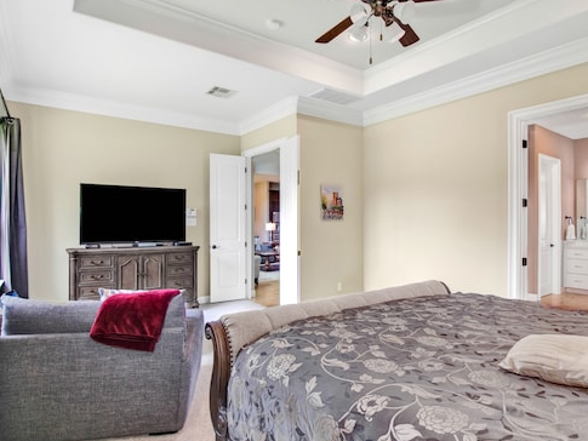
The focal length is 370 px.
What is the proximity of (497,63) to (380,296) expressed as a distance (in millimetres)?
2777

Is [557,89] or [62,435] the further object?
[557,89]

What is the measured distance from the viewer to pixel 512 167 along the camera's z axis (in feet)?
11.9

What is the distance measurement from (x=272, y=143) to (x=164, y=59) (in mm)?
1859

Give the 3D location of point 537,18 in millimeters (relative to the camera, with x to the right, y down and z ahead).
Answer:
(1965, -1624, 2930)

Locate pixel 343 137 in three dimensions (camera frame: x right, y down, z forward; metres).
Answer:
(0.70, -1.15, 5.12)

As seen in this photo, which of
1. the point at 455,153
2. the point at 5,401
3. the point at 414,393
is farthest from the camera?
the point at 455,153

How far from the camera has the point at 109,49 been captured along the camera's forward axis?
11.4ft

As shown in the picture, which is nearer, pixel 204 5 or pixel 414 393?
pixel 414 393

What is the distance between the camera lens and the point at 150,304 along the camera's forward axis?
216cm

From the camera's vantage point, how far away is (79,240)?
4647 mm

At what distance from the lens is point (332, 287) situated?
16.3ft

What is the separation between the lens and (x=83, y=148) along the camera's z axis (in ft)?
15.8

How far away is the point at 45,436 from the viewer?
6.84 feet

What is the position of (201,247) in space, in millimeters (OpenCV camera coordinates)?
(-1375, 413, 5641)

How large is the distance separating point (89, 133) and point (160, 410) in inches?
154

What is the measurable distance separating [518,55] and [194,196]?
4.36 metres

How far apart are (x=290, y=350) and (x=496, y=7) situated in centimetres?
330

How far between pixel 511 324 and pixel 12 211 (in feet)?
15.2

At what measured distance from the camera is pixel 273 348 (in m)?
1.47

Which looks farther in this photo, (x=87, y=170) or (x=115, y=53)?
(x=87, y=170)

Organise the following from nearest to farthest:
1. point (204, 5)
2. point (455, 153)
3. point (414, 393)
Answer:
point (414, 393) → point (204, 5) → point (455, 153)

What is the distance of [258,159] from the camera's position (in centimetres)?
773
